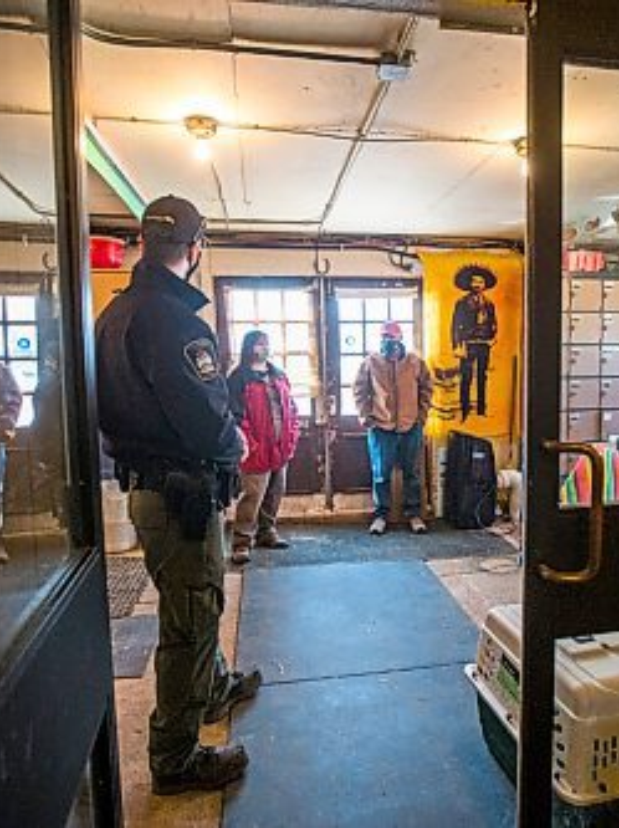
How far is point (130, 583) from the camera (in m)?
3.592
